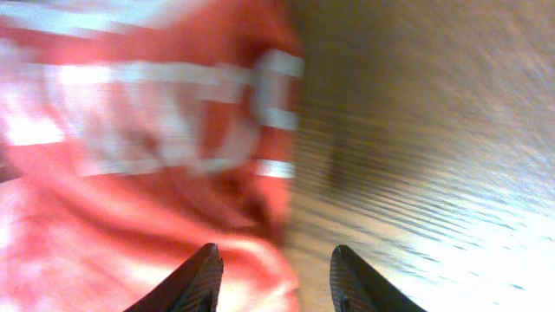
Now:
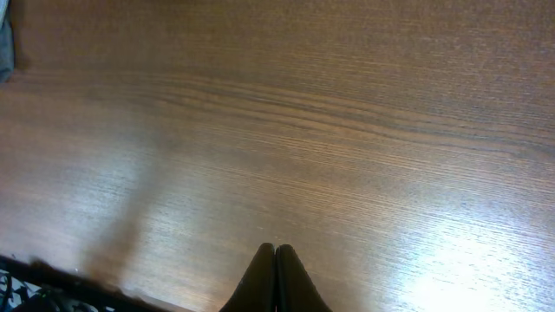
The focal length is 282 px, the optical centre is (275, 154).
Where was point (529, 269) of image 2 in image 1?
out of view
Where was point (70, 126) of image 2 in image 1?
out of view
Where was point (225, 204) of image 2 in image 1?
out of view
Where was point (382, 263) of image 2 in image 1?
out of view
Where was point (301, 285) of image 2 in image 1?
on the gripper
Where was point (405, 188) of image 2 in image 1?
out of view
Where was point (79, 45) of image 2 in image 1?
out of view
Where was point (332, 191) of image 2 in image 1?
out of view
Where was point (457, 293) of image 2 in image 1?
out of view
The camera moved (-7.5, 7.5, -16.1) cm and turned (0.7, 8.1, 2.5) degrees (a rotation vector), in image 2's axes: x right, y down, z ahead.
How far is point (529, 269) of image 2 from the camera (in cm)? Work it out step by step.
In image 1: out of view, so can't triangulate
Depth by eye ≈ 27.4 cm
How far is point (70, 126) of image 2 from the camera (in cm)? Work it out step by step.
In image 1: out of view, so can't triangulate
Depth by eye ≈ 39.2 cm
